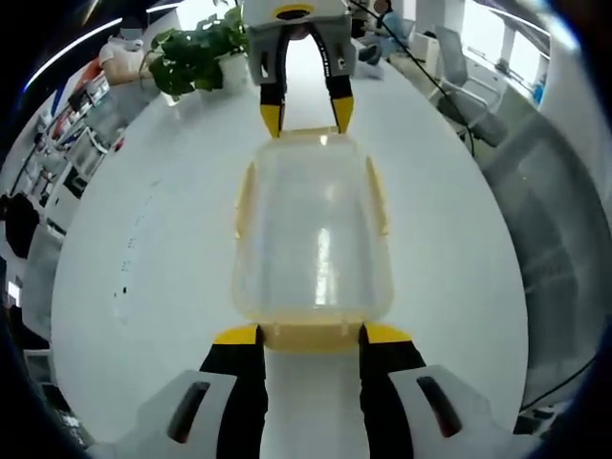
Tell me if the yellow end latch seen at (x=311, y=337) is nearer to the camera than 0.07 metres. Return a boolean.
false
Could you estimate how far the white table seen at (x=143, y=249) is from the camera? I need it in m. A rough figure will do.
around 0.23 metres
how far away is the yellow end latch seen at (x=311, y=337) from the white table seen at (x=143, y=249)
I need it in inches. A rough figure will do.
around 11 inches
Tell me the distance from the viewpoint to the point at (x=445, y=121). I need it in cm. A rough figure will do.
around 32 centimetres
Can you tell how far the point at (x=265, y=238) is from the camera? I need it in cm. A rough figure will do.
around 21 centimetres
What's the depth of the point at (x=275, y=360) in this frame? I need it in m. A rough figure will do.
around 0.16 metres
